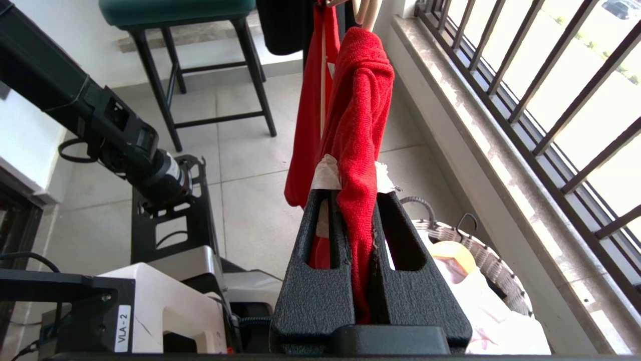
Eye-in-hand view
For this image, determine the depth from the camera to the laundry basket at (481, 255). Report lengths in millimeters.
753 millimeters
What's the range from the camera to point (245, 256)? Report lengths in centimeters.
110.3 centimeters
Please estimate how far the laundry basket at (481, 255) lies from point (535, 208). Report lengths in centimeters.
25.0 centimeters
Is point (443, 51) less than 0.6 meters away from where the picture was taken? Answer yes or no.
no
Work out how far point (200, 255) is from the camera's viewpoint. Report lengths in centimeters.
56.8 centimeters
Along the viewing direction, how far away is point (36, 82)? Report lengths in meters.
0.391 meters
